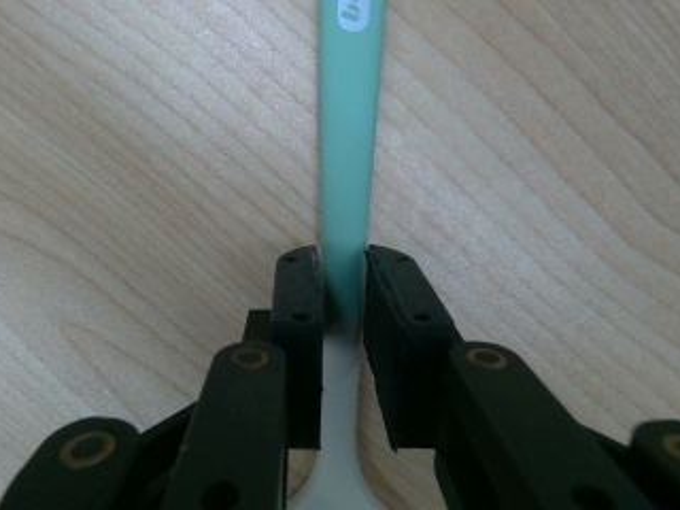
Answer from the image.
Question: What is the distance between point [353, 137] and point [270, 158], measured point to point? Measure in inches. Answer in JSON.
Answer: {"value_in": 1.1}

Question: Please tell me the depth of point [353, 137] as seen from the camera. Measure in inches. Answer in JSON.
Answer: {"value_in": 3.4}

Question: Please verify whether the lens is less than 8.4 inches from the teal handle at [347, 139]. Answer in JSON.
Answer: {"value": true}

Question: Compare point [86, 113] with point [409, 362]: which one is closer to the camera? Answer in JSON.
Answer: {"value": "point [409, 362]"}

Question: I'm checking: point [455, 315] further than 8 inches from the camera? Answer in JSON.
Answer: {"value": false}

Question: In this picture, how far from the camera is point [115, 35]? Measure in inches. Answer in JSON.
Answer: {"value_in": 4.0}

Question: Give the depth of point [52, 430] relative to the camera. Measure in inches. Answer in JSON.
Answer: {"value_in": 4.4}

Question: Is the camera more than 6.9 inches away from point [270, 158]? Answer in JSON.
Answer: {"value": false}

